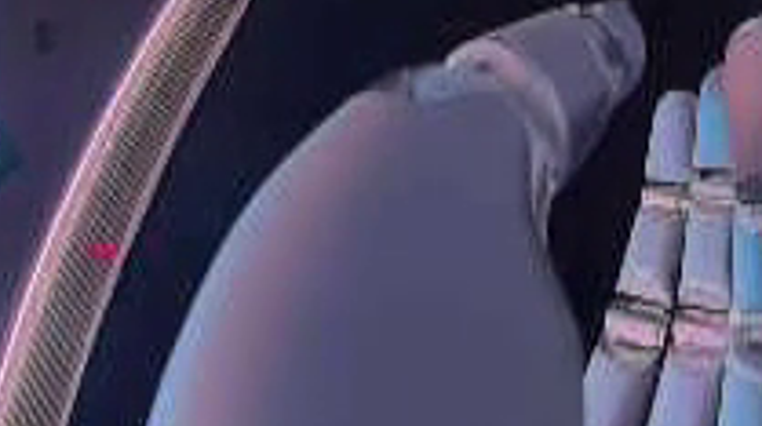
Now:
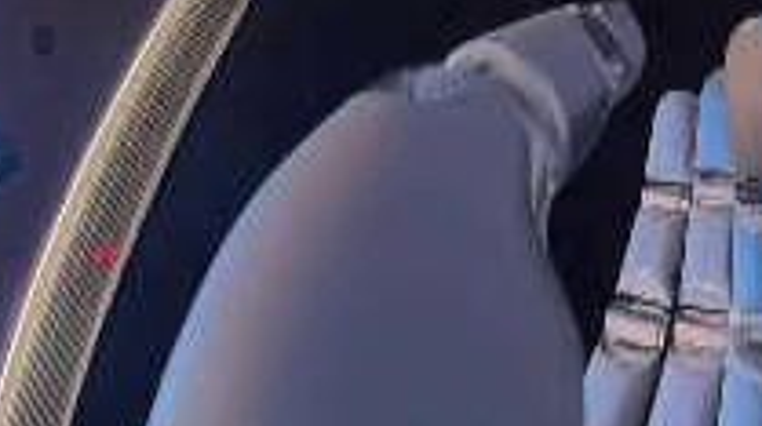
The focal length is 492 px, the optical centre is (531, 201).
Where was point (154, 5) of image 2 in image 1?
[156, 1]
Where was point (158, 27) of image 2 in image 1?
[160, 23]
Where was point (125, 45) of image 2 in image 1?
[127, 41]
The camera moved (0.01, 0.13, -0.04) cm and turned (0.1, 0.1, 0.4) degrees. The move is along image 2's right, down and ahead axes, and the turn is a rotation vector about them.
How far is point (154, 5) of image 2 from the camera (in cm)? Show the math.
Same point in image 1: (156, 1)
Lens distortion: too large to triangulate
Estimated depth ≈ 127.0 cm
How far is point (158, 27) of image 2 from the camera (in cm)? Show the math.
Same point in image 1: (160, 23)
Lens distortion: too large to triangulate
Estimated depth ≈ 127.8 cm
